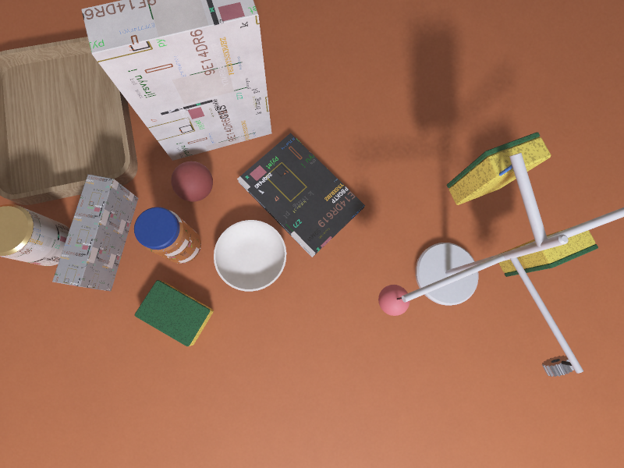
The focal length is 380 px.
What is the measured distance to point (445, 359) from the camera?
0.616m

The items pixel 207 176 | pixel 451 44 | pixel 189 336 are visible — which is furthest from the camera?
pixel 451 44

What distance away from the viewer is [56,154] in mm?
656

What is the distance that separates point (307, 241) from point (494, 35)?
1.889 ft

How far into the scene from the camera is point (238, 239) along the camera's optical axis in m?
0.635

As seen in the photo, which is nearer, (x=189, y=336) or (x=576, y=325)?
(x=189, y=336)

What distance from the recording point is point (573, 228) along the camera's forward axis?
1.402ft

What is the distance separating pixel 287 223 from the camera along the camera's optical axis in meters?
0.638

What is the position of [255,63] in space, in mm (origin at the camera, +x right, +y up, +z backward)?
(-74, 224, -494)

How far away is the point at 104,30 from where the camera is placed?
0.405 meters

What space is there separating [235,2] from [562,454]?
2.606ft

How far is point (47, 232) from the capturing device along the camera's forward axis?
55.4cm

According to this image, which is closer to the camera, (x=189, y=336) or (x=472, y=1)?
(x=189, y=336)

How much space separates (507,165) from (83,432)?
0.693m

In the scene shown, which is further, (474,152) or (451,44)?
(451,44)

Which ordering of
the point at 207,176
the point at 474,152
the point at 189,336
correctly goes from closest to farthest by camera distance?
the point at 189,336
the point at 207,176
the point at 474,152

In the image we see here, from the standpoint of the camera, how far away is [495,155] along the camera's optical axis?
0.424 metres

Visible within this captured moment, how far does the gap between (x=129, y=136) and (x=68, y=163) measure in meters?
0.117

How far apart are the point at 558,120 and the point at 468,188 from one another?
40.2cm

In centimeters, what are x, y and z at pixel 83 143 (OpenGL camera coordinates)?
(-40.4, 16.1, -66.3)

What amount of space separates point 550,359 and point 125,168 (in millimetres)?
676

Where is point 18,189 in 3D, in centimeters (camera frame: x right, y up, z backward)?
(-50.0, 7.6, -64.0)

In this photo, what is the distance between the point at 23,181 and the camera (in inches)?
25.31
